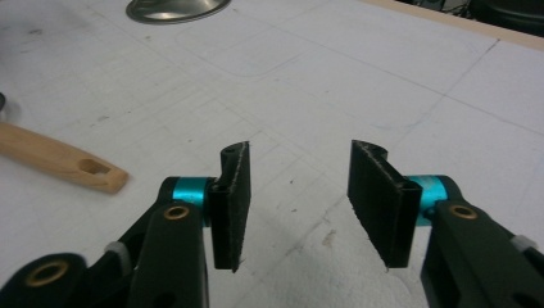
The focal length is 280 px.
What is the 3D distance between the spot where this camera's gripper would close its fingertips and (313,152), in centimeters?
7.9

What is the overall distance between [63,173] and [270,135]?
5.26 inches

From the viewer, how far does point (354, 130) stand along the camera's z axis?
20.1 centimetres

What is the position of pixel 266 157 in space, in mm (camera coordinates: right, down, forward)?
(-4, 2, 188)

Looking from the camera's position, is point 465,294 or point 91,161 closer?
point 465,294

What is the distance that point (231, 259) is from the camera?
7.8 cm

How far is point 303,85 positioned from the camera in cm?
24.2

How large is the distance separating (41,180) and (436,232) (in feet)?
0.739

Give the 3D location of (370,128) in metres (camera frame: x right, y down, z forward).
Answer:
(0.071, -0.018, 0.201)

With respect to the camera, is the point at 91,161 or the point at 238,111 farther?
the point at 238,111

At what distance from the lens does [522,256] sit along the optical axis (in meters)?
0.055

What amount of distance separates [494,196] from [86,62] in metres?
0.369

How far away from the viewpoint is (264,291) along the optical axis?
0.130 m

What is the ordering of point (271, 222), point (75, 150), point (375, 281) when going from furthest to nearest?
point (75, 150)
point (271, 222)
point (375, 281)

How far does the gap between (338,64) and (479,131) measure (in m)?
0.128

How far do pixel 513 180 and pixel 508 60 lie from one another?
151 millimetres

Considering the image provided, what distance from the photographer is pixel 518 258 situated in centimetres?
5.4

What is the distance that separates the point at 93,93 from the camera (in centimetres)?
25.1

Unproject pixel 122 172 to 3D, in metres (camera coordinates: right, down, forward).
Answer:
(-0.093, 0.012, 0.174)

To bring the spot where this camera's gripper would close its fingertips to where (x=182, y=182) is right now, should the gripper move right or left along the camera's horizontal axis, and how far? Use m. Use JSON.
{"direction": "left", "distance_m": 0.036}

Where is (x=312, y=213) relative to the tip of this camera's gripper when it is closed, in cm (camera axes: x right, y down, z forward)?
(1.4, 2.7, 4.4)

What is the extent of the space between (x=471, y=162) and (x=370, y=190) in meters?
0.132

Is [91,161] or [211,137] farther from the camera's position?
[211,137]

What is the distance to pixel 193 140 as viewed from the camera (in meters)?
0.203

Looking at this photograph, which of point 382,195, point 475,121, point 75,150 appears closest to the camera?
point 382,195

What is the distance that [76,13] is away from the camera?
0.389 meters

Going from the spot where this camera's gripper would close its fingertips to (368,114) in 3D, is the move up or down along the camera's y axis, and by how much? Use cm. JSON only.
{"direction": "up", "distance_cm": 3.6}
